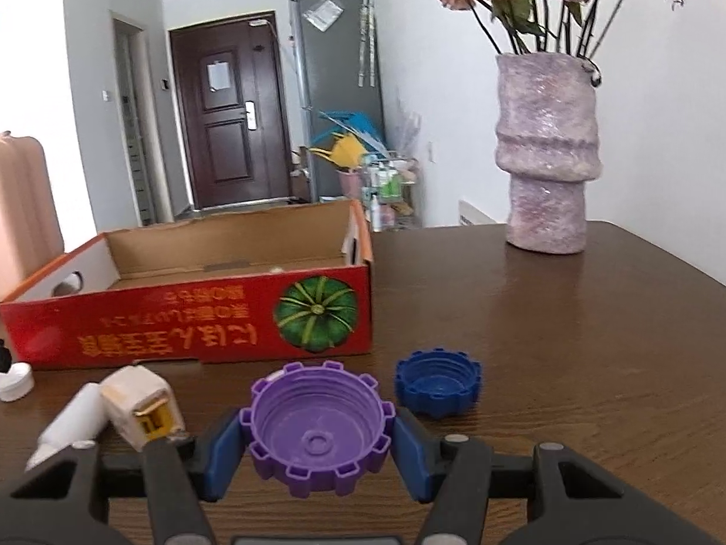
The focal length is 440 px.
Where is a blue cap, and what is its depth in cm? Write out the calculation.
Location: (438, 382)
Endpoints: (396, 374), (479, 391)
Size in the image = sqrt((479 - 396)^2 + (391 - 374)^2) = 85 px
Real size ≈ 5.0 cm
Distance from the camera = focal length * real size / size in the image = 440 * 5.0 / 85 = 25.9 cm
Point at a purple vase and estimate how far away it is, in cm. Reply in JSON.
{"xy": [546, 130], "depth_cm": 40.4}
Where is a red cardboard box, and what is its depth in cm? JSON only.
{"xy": [269, 284], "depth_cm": 29.3}
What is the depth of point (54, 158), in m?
2.332
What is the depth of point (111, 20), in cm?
263.2
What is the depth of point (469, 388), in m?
0.238
